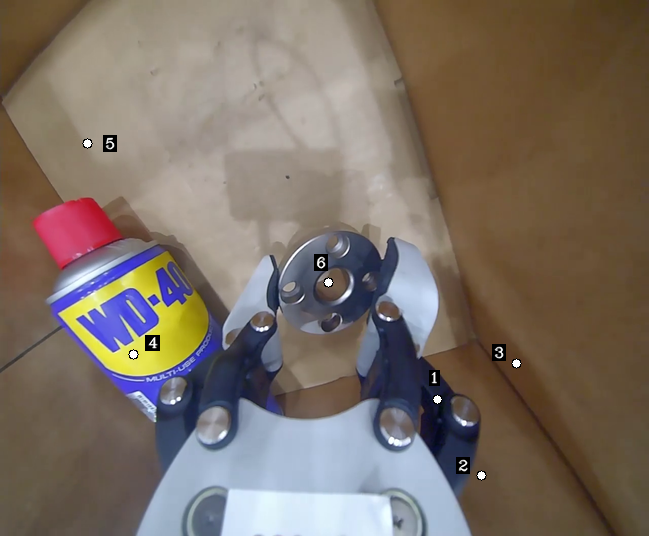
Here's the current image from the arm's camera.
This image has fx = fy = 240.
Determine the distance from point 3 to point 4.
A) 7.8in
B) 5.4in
A
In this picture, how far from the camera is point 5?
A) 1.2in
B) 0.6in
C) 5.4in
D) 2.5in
C
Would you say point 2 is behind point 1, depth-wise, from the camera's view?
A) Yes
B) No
A
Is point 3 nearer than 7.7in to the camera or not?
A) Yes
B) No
A
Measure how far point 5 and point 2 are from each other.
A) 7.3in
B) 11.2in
B
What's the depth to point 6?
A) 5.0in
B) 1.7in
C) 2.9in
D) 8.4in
A
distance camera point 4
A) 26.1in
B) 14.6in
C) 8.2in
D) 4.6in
D
